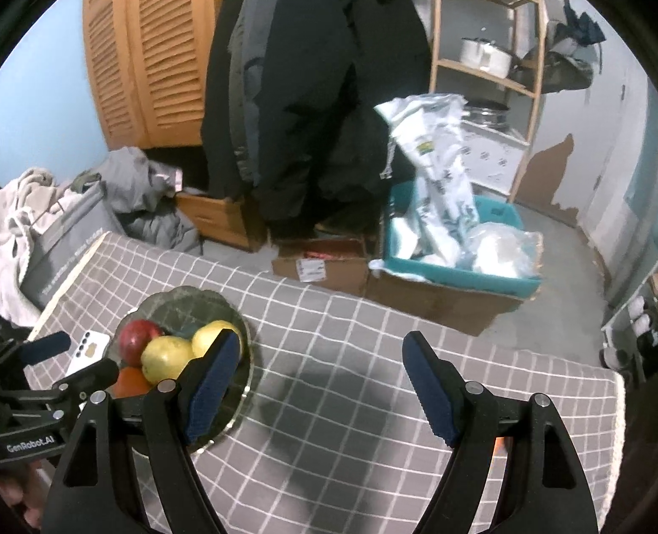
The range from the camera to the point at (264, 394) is 270 millimetres.
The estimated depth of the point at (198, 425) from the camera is 62 millimetres.
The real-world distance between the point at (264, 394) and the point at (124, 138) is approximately 1084 millimetres.
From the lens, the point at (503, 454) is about 217 millimetres away.
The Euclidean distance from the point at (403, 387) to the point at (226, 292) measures 282 millimetres.
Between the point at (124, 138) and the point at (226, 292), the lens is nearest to the point at (226, 292).
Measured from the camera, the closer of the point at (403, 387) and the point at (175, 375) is the point at (175, 375).
